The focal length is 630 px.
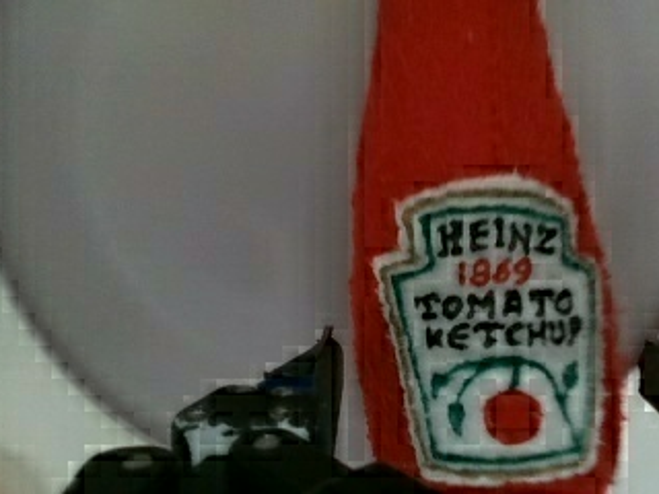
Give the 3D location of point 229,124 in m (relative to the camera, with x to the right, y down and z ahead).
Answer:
(-0.032, -0.040, 0.207)

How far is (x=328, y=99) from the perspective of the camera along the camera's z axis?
0.207 metres

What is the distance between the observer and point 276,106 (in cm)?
20.7

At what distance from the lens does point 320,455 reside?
0.100 m

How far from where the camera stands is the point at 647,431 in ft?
0.690

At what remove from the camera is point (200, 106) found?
0.680 feet

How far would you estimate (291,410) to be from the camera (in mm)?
116

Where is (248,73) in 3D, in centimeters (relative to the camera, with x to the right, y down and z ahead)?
(-2.6, -5.6, 20.7)

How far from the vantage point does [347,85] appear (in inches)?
8.14

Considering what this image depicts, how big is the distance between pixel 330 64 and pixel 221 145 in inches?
1.73

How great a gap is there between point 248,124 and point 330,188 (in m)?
0.034

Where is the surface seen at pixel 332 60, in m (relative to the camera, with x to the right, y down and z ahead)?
(0.001, -0.061, 0.207)

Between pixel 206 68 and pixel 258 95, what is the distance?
0.018 m

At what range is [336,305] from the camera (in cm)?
20.8

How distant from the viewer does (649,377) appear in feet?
0.511
